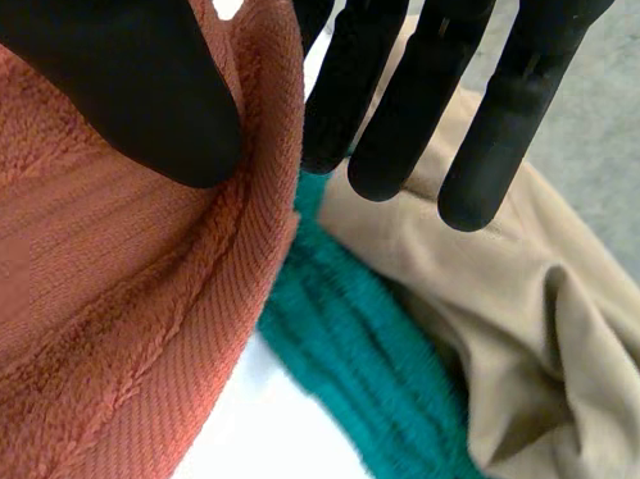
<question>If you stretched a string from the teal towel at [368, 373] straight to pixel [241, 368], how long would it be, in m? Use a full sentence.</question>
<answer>The 3D distance between the teal towel at [368, 373] and pixel [241, 368] comes to 0.051 m.</answer>
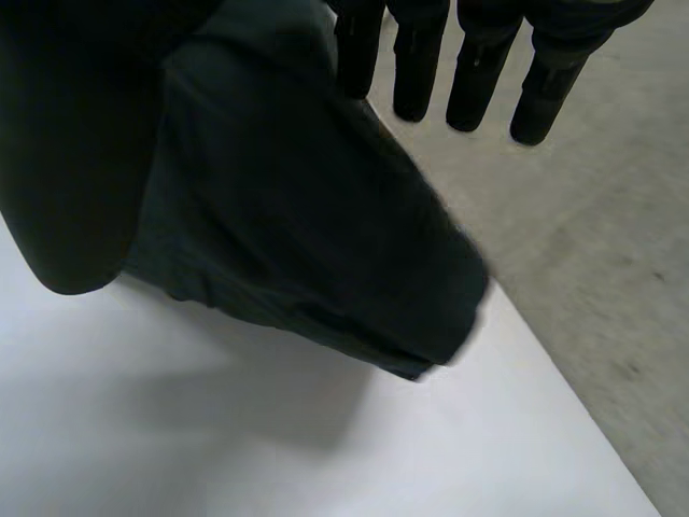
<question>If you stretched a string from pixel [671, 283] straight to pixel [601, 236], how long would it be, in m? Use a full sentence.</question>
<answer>The 3D distance between pixel [671, 283] and pixel [601, 236] comes to 0.097 m.</answer>
